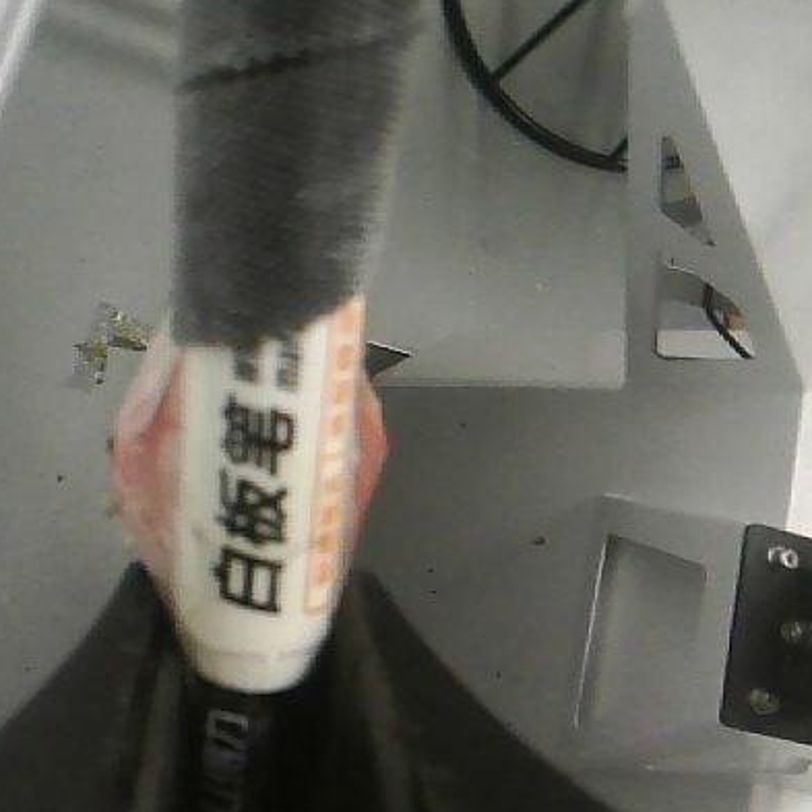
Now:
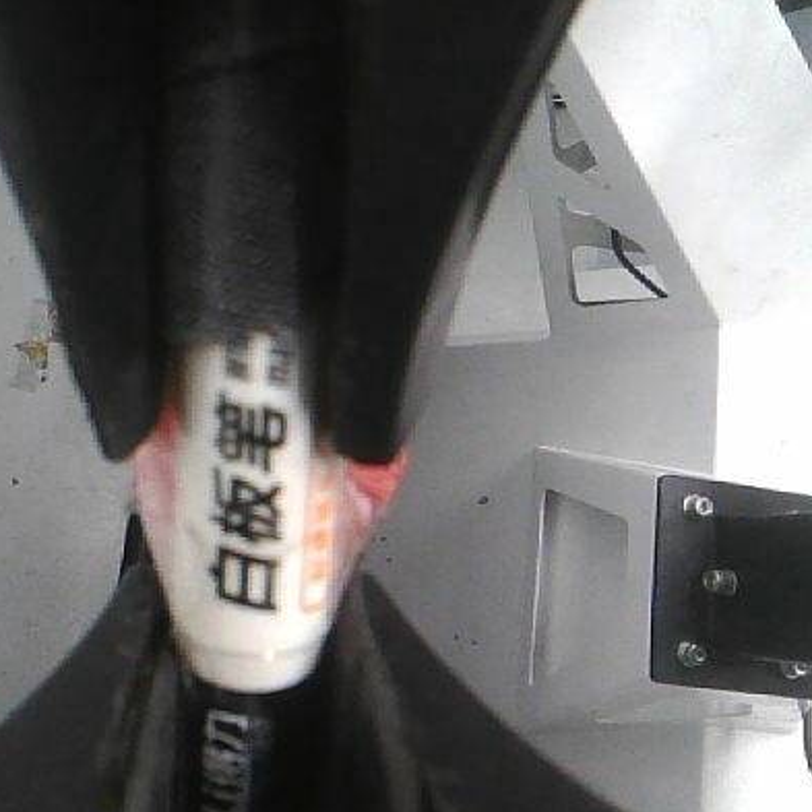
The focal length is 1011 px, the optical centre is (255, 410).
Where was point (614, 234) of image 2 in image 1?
[708, 291]
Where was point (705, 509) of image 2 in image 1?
[790, 561]
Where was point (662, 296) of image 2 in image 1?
[748, 358]
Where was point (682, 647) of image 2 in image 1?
[755, 694]
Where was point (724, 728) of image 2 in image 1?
[773, 786]
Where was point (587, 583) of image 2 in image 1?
[644, 632]
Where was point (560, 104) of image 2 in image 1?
[677, 164]
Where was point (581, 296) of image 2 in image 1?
[663, 350]
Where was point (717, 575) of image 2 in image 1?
[797, 627]
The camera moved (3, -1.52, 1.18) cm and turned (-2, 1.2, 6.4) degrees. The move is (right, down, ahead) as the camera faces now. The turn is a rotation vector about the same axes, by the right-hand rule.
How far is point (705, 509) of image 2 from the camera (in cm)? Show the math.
In image 1: (790, 561)
Lens distortion: small
With the camera's turn undone = (790, 561) rotated by (2, -1.2, -6.4) degrees = (773, 465)
Disparity in x = 773 − 705 = 68 px
Pixels from centre = 773 − 255 = 518 px
Depth = (focal length × move right − pixels from centre × move ahead) ÷ disparity = (1011 × 3 − 518 × 1.18) ÷ 68 = (3033 − 611.24) ÷ 68 = 2421.76 ÷ 68 = 35.6 cm
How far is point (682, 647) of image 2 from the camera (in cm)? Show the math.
In image 1: (755, 694)
Lens distortion: small
With the camera's turn undone = (755, 694) rotated by (2, -1.2, -6.4) degrees = (751, 599)
Disparity in x = 751 − 682 = 69 px
Pixels from centre = 751 − 255 = 496 px
Depth = (focal length × move right − pixels from centre × move ahead) ÷ disparity = (1011 × 3 − 496 × 1.18) ÷ 69 = (3033 − 585.28) ÷ 69 = 2447.72 ÷ 69 = 35.5 cm
